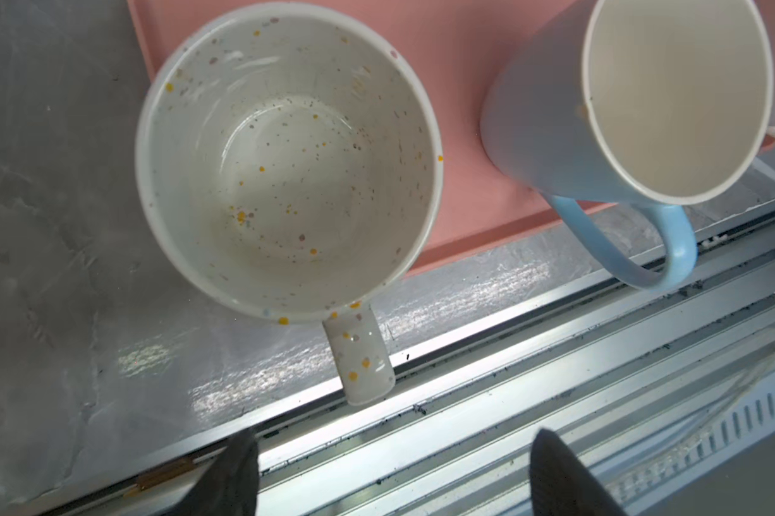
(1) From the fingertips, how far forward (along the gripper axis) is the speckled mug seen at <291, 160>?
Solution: About 136 mm
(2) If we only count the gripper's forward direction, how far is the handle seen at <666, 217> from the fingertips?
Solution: About 81 mm
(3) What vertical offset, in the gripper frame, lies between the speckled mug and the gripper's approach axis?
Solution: Up 17 mm
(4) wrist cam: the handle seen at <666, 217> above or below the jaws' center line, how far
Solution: Up 14 mm
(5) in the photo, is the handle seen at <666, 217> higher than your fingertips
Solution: Yes
